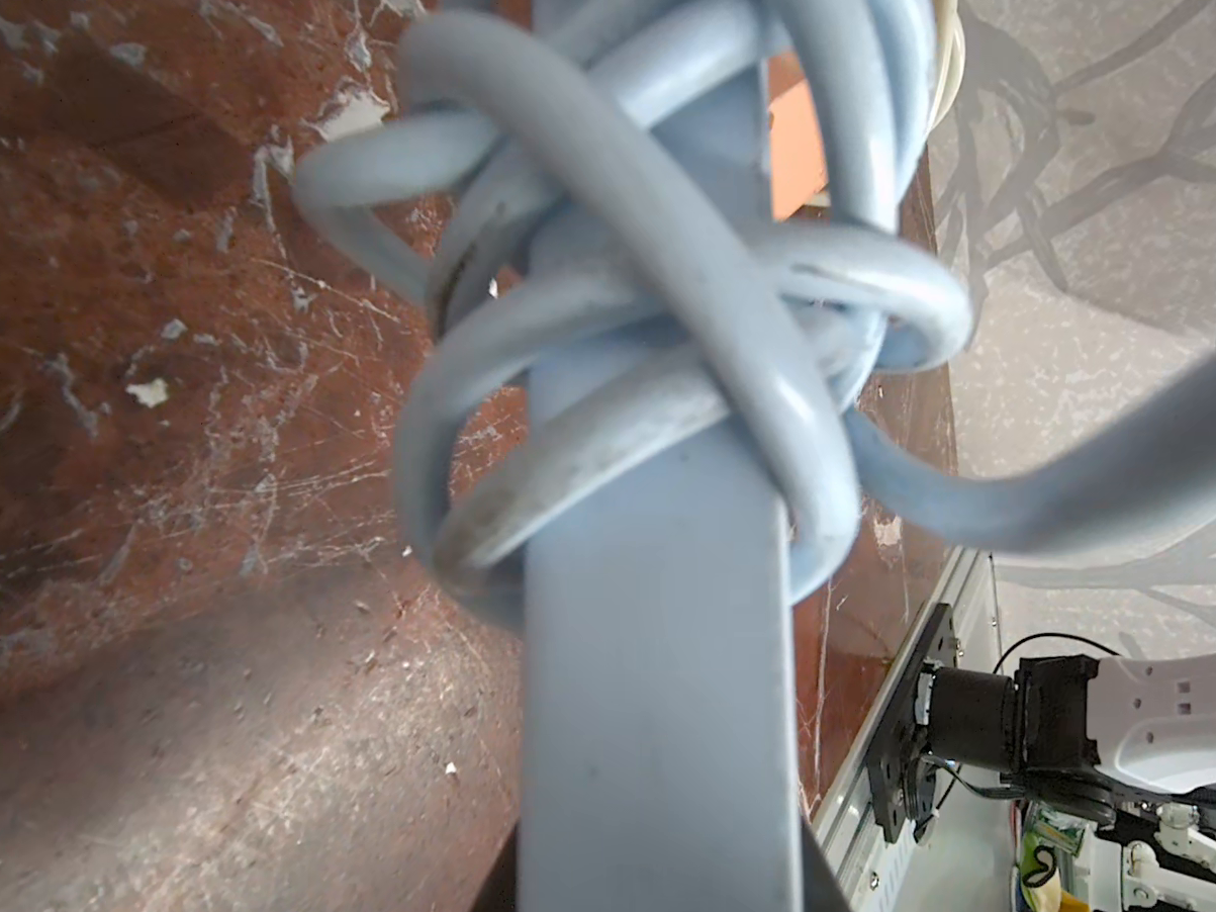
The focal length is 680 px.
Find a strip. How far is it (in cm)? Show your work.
Pixel: (654, 753)
Endpoints: (522, 749), (794, 748)
Apparent size = sqrt((794 - 522)^2 + (749 - 748)^2) = 272 px
Real size ≈ 2.6 cm
Distance = focal length * real size / apparent size = 680 * 2.6 / 272 = 6.5 cm
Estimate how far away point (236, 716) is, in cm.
14.4
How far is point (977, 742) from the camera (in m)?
0.477
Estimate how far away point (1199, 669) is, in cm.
36.1
